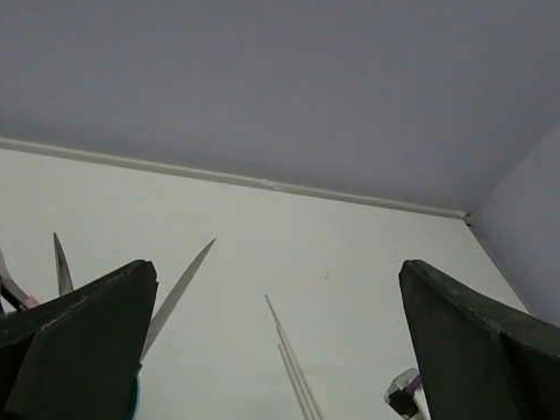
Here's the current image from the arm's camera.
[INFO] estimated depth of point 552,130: 910 millimeters.
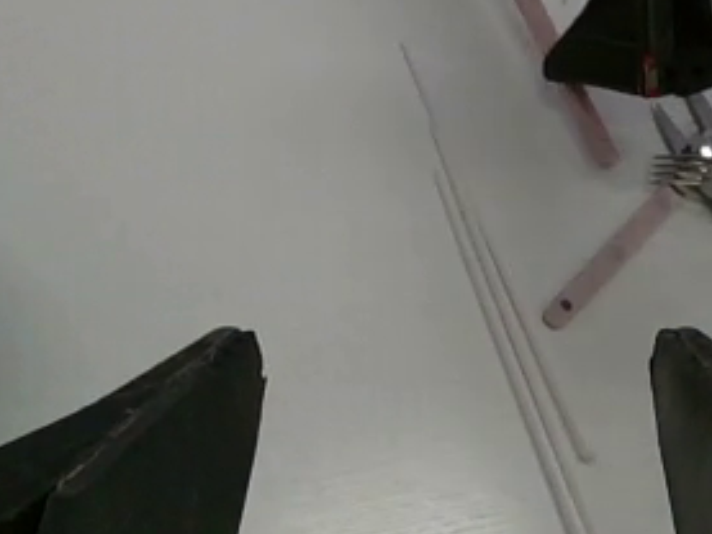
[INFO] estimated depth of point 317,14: 508 millimeters.
